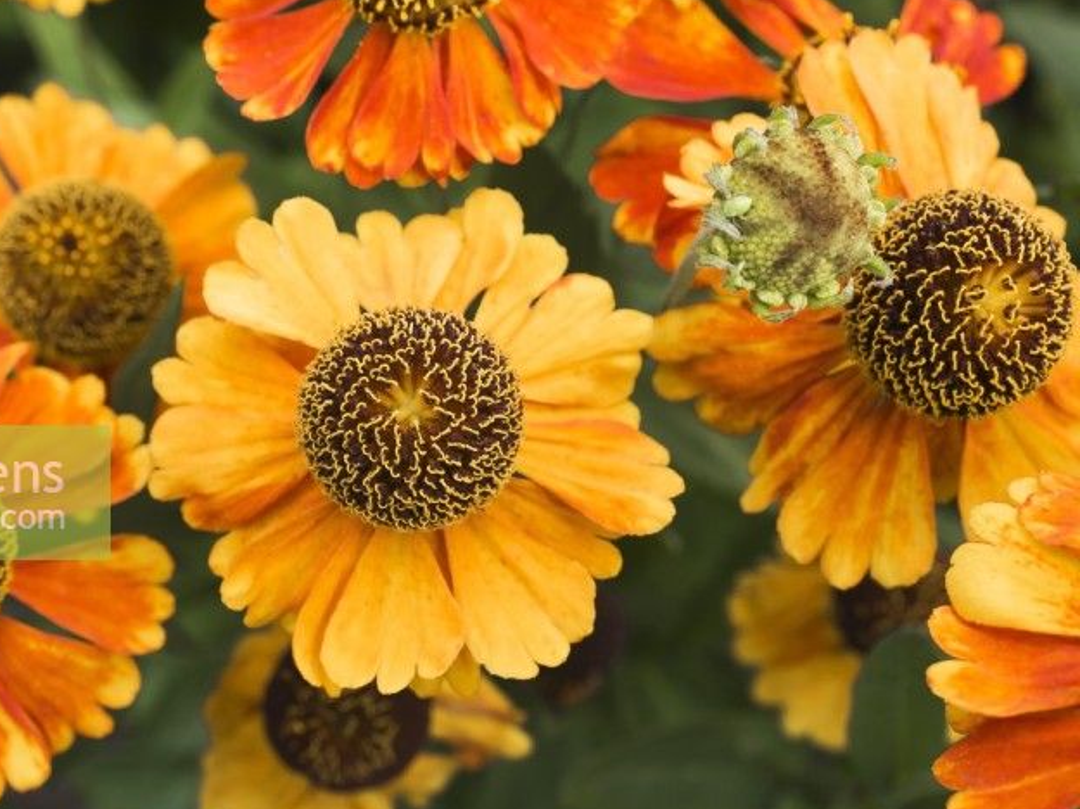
- From where this photo was taken, how far away is the daisy-like flower at (410, 439)?
- 0.232 m
- Work out how far the green seed head is from the camera's viewpoint.
- 0.217 m
- The green seed head at (795, 215) and the flower disc florets at (965, 305): distance?
- 0.031 m
- Not the pixel distance, the real one: how far is the daisy-like flower at (410, 439) from the spot at (6, 369)?
- 0.042 m
- I want to know how far the flower disc florets at (965, 305) is from the camera.
- 0.239 m
